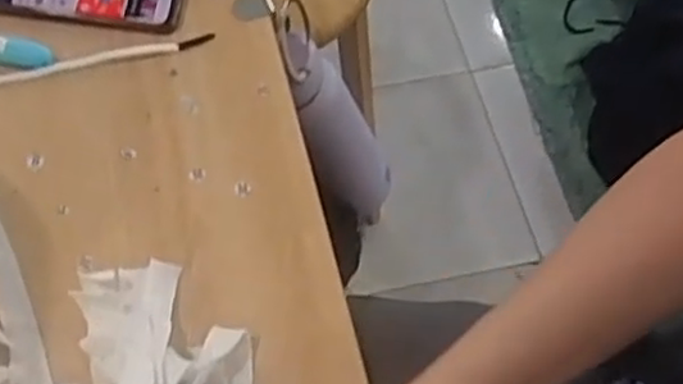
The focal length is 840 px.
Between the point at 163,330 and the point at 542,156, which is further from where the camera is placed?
the point at 542,156

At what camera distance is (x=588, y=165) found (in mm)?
1456

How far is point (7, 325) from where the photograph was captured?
0.479m

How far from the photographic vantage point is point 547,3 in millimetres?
1622

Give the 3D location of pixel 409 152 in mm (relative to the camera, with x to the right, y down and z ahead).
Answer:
(115, -64, 1467)

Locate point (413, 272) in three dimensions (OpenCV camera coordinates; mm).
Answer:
(114, 130, 1348)

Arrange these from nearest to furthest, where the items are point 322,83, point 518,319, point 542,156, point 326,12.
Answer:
point 518,319 < point 322,83 < point 326,12 < point 542,156

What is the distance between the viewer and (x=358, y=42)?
36.15 inches

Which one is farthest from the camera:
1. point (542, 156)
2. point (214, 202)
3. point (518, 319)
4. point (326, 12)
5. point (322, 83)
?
point (542, 156)

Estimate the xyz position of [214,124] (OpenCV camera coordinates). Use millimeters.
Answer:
(-85, -44, 564)

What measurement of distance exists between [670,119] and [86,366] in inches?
39.97

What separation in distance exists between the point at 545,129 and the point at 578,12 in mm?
273

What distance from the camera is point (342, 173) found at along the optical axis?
77.6 cm

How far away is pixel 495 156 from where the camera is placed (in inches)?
58.03

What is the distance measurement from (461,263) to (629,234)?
99.1 cm

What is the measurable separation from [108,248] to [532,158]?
3.526 ft

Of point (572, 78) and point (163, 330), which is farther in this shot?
point (572, 78)

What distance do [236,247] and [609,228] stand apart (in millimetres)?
234

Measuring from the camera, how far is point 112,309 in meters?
0.477

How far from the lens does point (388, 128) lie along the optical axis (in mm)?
1486

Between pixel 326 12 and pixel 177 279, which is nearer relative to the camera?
pixel 177 279

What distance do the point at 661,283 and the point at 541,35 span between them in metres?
1.260

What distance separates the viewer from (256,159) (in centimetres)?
55.1
